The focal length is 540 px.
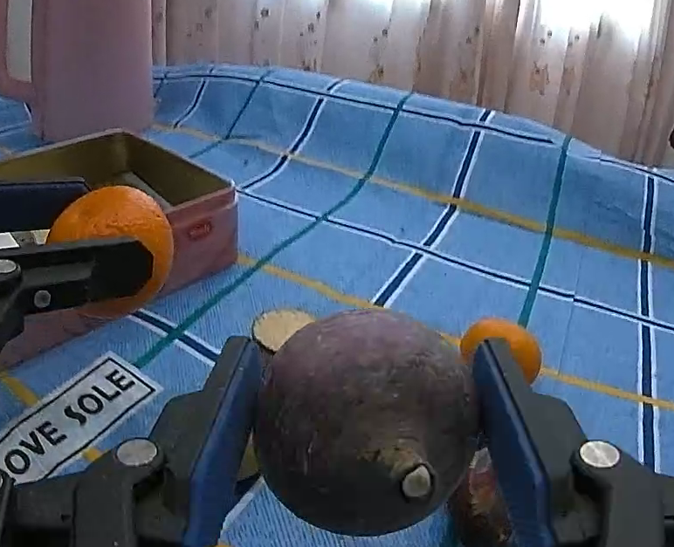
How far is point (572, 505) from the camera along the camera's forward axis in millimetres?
69

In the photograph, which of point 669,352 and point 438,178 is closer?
point 669,352

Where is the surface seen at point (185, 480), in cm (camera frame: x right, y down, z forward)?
(-2.3, 3.1, 7.4)

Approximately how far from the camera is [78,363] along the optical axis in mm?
232

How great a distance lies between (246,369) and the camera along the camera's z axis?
10.8 cm

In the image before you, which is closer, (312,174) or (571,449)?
(571,449)

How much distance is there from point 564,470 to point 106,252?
0.126m

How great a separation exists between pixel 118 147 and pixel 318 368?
0.345 metres

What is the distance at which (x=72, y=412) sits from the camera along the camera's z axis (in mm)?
206

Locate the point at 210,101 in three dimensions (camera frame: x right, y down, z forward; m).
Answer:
(-0.136, -0.181, 0.540)

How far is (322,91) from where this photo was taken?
0.498m

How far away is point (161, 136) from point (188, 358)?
1.098 feet

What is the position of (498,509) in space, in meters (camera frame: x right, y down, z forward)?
(0.051, 0.079, 0.159)

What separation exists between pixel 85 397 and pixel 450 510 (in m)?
0.158

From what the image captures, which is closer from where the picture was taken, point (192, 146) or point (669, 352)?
point (669, 352)

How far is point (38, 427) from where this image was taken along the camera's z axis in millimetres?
194

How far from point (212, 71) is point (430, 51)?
1011 mm

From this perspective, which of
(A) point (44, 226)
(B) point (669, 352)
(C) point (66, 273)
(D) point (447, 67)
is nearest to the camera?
(C) point (66, 273)

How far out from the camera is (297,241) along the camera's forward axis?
13.82 inches

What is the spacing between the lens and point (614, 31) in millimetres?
1715

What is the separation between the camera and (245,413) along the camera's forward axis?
10.3 centimetres

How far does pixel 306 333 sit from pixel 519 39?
166.2 centimetres

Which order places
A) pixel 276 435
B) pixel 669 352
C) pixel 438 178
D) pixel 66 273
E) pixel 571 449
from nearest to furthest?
pixel 571 449 → pixel 276 435 → pixel 66 273 → pixel 669 352 → pixel 438 178
